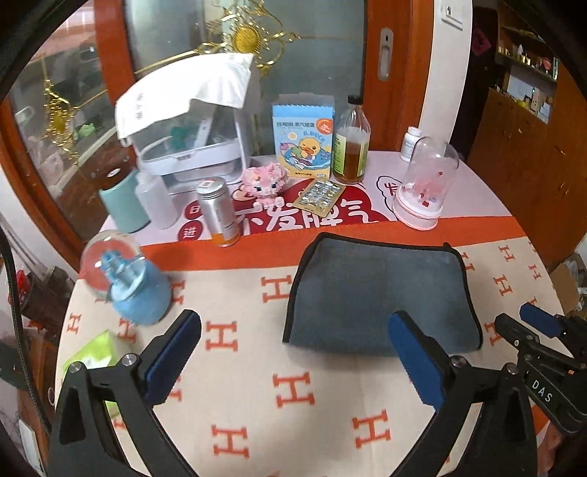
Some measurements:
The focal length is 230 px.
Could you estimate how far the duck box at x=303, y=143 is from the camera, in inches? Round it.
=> about 17 inches
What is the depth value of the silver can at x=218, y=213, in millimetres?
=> about 328 millimetres
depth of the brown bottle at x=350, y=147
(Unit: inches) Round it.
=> about 16 inches
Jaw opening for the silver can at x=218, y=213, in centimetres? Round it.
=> about 5 centimetres
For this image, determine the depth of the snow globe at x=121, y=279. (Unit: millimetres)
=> about 237 millimetres
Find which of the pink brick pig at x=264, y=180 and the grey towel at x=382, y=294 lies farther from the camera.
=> the pink brick pig
